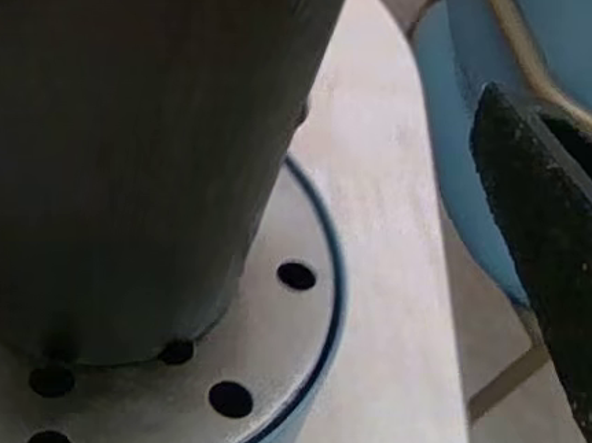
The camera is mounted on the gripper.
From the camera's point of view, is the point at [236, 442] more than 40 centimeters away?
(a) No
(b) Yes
a
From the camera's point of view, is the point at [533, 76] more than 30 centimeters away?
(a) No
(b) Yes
b
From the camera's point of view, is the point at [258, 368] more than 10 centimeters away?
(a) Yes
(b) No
a
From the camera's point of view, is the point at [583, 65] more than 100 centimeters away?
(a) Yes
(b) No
b
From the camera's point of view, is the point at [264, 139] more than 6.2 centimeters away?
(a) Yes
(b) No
a
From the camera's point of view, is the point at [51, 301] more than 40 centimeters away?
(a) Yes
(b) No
b
